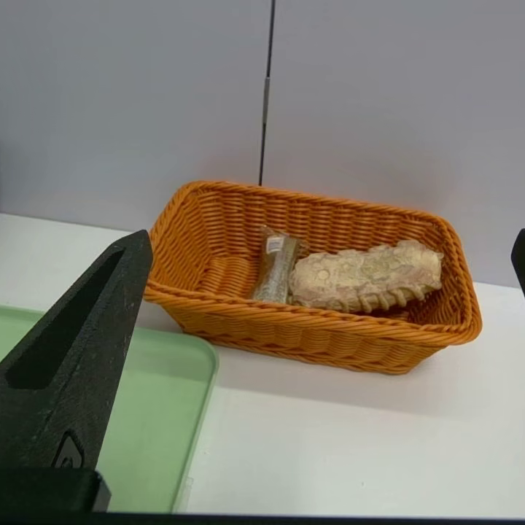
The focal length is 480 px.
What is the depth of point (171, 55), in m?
0.451
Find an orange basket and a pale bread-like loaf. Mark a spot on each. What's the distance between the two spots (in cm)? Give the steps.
Orange basket: at (206, 238), depth ≈ 52.9 cm
Pale bread-like loaf: at (345, 281), depth ≈ 45.7 cm
Offset across the image ≈ 15.4 cm
Depth offset = 52.9 − 45.7 = 7.2 cm
Straight-line distance = √(offset across the image² + depth offset²) = √(15.4² + 7.2²) = 17.0 cm
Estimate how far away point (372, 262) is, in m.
0.465
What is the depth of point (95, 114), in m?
0.496
